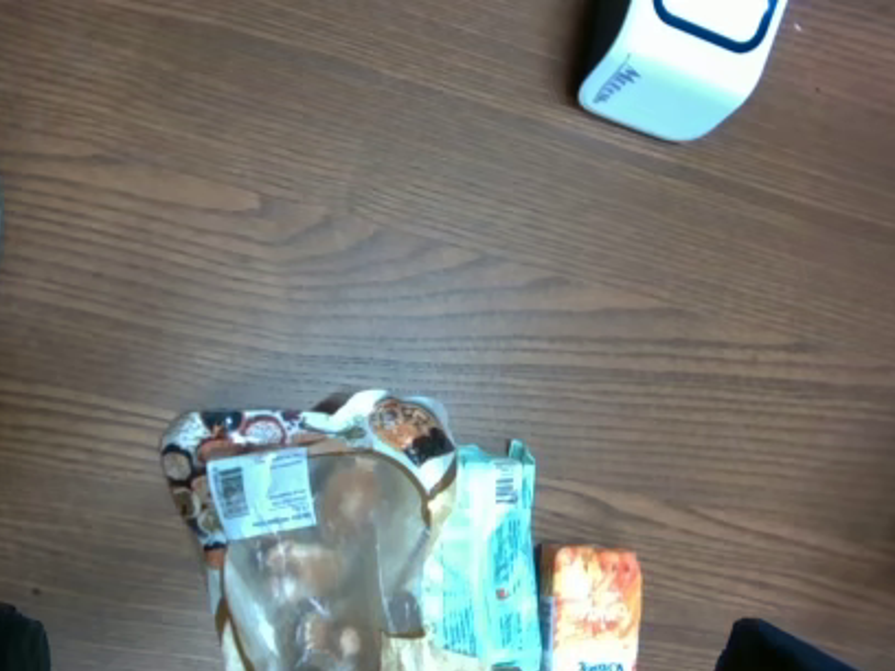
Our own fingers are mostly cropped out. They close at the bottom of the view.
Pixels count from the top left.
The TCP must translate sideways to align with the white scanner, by 6 in to the right.
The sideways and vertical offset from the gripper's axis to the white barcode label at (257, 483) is 2 in to the left and 5 in down.
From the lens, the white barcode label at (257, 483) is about 13 in away.
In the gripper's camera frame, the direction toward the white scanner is up.
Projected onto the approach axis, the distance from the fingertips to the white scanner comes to 14 in.
